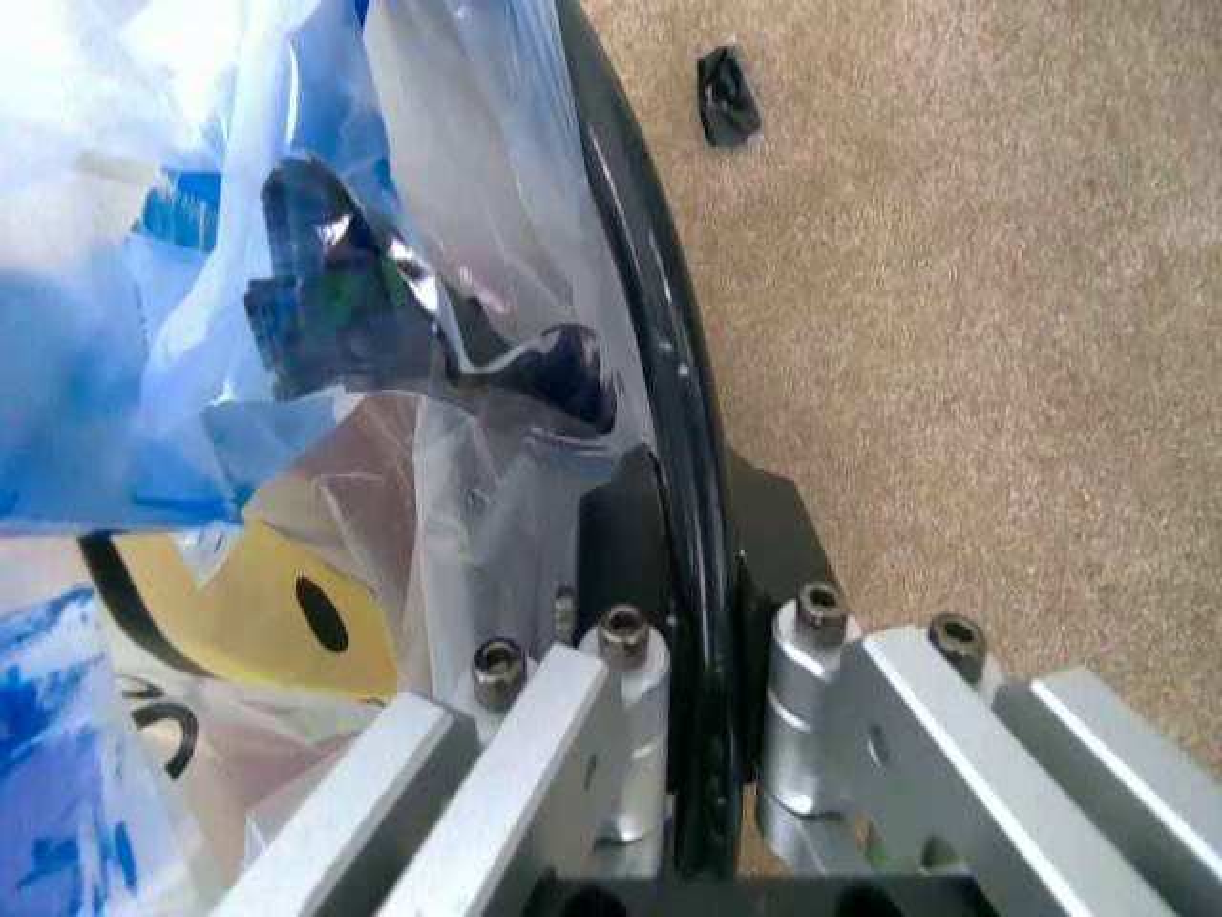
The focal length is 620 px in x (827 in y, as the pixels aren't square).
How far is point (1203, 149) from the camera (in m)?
0.319
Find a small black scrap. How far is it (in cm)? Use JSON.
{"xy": [724, 92], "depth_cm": 40.4}
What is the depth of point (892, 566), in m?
0.355
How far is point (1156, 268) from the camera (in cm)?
32.2
